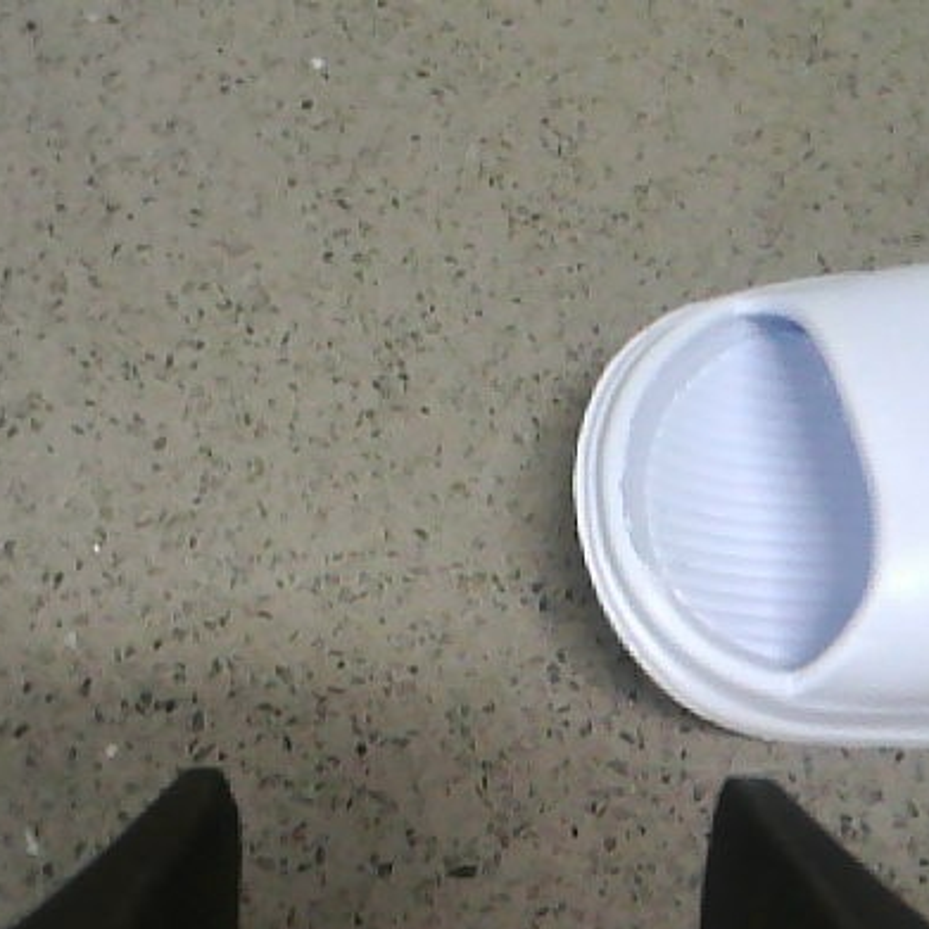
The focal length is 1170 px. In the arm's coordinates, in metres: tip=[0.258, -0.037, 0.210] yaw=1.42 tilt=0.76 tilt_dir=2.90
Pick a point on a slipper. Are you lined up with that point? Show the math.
Slipper: pixel (918, 504)
Where the gripper would land if lowered straight down: (411, 924)
Gap right in the image ≈ 0.082 m
Gap up in the image ≈ 0.068 m
Image right, in the arm's axes = (cos(yaw), sin(yaw)) = (cos(1.42), sin(1.42)) = (0.150, 0.989)
Image up, in the arm's axes = (-sin(yaw), cos(yaw)) = (-0.989, 0.150)
Move = gap right · image right + gap up · image up = 0.082 · (0.150, 0.989) + 0.068 · (-0.989, 0.150) = (-0.055, 0.091) m
New position = tip + move = (0.258, -0.037) + (-0.055, 0.091) = (0.203, 0.054) m
Length of the move = √((-0.055)² + 0.091²) = 0.106 m
Lined up (within 0.02 m)? 0.106 ≥ 0.02, so no
